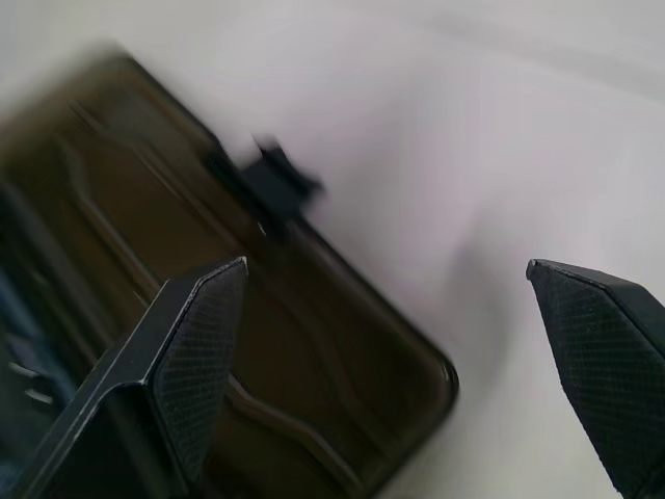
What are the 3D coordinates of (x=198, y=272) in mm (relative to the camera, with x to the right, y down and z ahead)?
(-26, 5, 83)

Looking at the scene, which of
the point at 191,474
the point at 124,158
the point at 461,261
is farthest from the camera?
the point at 124,158

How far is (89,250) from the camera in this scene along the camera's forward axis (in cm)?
17.0

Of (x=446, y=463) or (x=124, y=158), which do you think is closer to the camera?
(x=446, y=463)

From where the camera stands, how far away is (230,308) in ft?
0.293

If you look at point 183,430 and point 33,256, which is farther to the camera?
point 33,256

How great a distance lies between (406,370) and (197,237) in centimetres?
9.5

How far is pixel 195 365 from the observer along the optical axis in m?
0.069

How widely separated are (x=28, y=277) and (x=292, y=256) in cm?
11.0

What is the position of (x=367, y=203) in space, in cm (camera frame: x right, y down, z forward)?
(1.6, -1.8, 16.3)

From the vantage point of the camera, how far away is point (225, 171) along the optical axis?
0.576 feet

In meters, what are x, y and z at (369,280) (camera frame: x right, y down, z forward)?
(0.015, 0.011, 0.148)

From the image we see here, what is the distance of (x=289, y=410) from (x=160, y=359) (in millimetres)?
76

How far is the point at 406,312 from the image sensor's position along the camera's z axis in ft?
0.461

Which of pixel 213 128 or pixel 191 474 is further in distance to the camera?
pixel 213 128

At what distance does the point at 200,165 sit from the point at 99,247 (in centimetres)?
5.4

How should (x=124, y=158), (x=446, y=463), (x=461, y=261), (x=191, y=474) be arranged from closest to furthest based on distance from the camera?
(x=191, y=474) < (x=446, y=463) < (x=461, y=261) < (x=124, y=158)

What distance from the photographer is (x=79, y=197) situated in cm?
18.0

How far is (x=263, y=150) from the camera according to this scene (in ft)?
0.580

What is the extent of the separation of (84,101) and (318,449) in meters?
0.193

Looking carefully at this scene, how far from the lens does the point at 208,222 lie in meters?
0.167

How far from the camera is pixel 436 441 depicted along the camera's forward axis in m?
0.121
